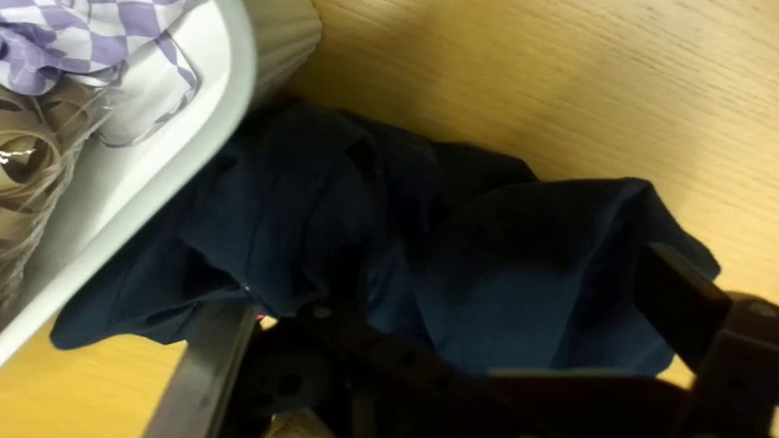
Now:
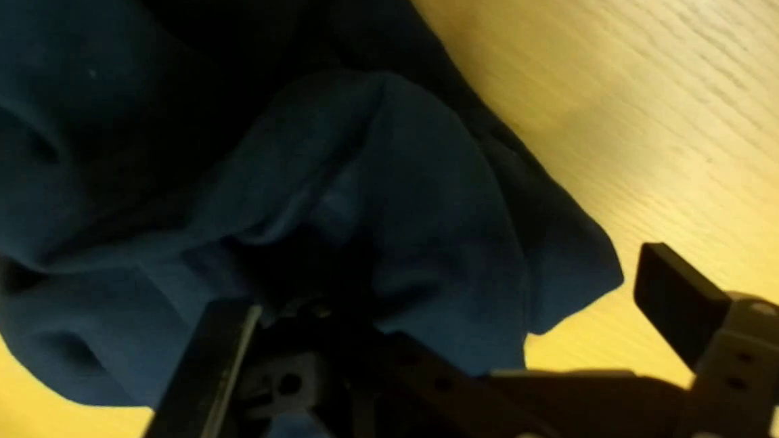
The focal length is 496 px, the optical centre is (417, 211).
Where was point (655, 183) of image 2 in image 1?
[757, 287]
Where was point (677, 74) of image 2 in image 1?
[756, 214]
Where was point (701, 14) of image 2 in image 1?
[765, 175]
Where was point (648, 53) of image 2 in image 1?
[733, 205]
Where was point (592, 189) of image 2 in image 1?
hidden
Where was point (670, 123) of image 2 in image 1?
[759, 245]
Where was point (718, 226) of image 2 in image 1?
out of view
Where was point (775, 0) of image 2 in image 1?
out of view
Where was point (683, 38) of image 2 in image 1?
[755, 192]
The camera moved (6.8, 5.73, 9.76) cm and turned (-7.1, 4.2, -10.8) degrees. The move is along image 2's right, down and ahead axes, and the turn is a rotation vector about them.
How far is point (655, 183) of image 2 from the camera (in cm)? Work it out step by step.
Match in image 1: (757, 287)
Lens distortion: small
Corrected for the turn = (757, 287) rotated by (7.1, -4.2, 10.8) degrees = (688, 278)
Parallax in y = 278 - 183 = 95 px
Pixels from centre = 278 - 211 = 67 px
Depth = (focal length * move down - pixels from centre * move ahead) / parallax = (496 * 5.73 - 67 * 9.76) / 95 = (2842.08 - 653.92) / 95 = 2188.16 / 95 = 23.0 cm
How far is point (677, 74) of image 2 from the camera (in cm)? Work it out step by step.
Match in image 1: (756, 214)
Lens distortion: small
Corrected for the turn = (756, 214) rotated by (7.1, -4.2, 10.8) degrees = (704, 211)
Parallax in y = 211 - 74 = 137 px
Pixels from centre = 211 - 211 = 0 px
Depth = (focal length * move down - pixels from centre * move ahead) / parallax = (496 * 5.73 - 0 * 9.76) / 137 = (2842.08 - 0) / 137 = 2842.08 / 137 = 20.7 cm
